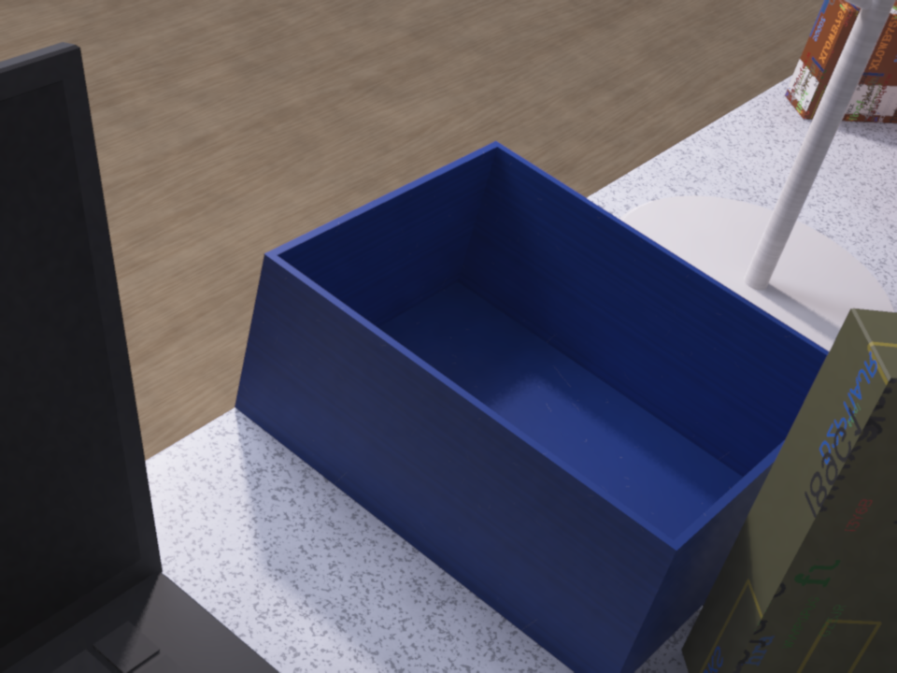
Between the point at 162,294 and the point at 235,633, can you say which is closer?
the point at 235,633

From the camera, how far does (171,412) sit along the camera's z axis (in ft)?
5.524

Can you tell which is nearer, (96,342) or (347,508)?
(96,342)

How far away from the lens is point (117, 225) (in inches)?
75.33

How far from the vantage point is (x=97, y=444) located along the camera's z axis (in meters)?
0.525

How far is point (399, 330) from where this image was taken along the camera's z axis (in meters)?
0.717

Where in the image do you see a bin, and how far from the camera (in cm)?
(555, 366), 72.2 cm

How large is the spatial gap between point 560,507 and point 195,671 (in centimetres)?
13.9

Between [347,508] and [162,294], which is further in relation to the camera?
[162,294]

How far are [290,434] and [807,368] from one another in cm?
21.5

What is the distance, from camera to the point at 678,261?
67.0cm

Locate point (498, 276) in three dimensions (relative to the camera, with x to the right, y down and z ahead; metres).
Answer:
(0.023, -0.028, 0.738)

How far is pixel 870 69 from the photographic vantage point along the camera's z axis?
37.91 inches

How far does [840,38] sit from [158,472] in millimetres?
529

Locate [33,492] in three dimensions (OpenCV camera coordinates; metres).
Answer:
(-0.134, 0.050, 0.507)

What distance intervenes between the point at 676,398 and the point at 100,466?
0.911 feet

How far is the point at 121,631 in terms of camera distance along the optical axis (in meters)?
0.538

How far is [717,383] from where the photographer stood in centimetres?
68.2
